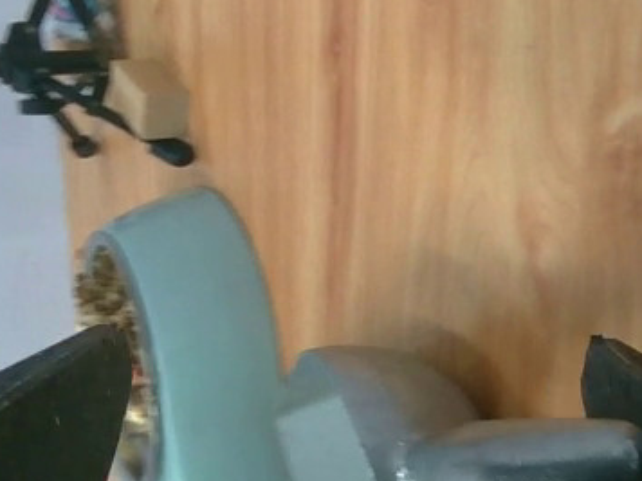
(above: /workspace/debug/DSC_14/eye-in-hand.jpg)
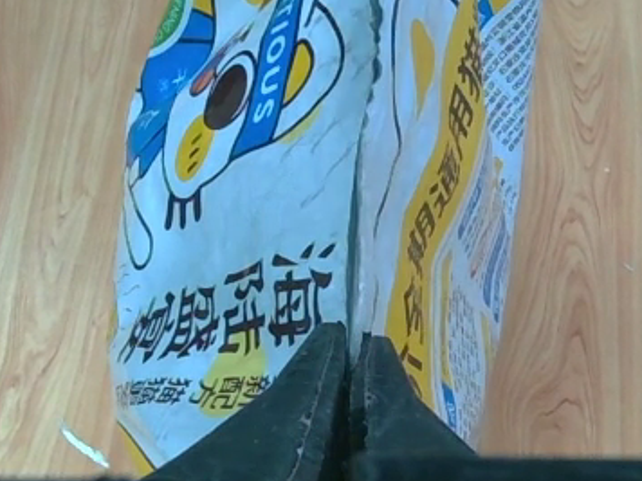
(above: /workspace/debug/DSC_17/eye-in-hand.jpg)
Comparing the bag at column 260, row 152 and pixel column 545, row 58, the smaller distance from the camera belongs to the bag at column 260, row 152.
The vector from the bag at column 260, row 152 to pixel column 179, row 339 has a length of 6 centimeters.
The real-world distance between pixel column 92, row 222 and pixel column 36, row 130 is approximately 6 centimeters.
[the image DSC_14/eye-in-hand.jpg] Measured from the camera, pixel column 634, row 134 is 17 centimeters away.
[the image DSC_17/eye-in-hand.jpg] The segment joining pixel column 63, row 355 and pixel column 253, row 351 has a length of 23 centimeters.
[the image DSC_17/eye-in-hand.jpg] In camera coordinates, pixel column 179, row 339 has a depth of 23 centimeters.
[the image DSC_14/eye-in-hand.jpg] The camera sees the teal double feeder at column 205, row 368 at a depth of 34 centimeters.
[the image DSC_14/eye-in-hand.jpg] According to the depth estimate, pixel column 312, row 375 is 23 centimeters from the camera.
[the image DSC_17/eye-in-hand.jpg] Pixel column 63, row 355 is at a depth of 40 centimeters.
